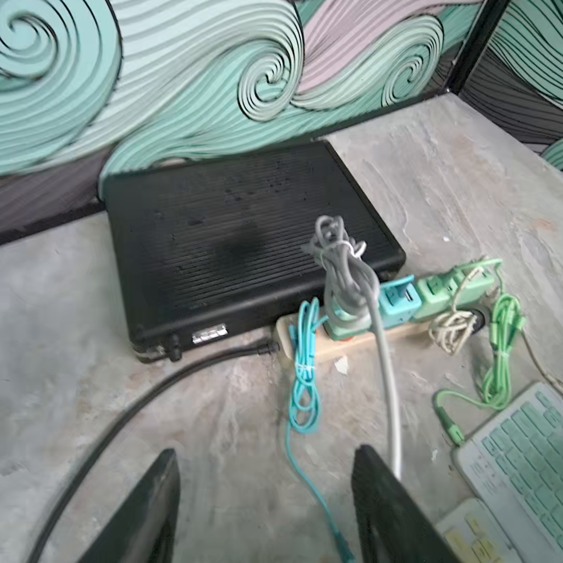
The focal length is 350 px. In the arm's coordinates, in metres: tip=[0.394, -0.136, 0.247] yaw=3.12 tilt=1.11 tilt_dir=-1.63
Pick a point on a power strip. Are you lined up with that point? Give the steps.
Power strip: pixel (357, 342)
Going straight down, the gripper lands at: (241, 510)
Error right in the picture ≈ 0.113 m
Error up in the picture ≈ 0.134 m
Picture right, in the arm's axes = (cos(yaw), sin(yaw)) = (cos(3.12), sin(3.12)) = (-1.000, 0.022)
Picture up, in the arm's axes = (-sin(yaw), cos(yaw)) = (-0.022, -1.000)
Move = error right × picture right + error up × picture up = 0.113 × (-1.000, 0.022) + 0.134 × (-0.022, -1.000) = (-0.116, -0.132) m
New position = tip + move = (0.394, -0.136) + (-0.116, -0.132) = (0.278, -0.268) m
Distance to move = √((-0.116)² + (-0.132)²) = 0.176 m
Lined up (within 0.02 m)? 0.176 ≥ 0.02, so no
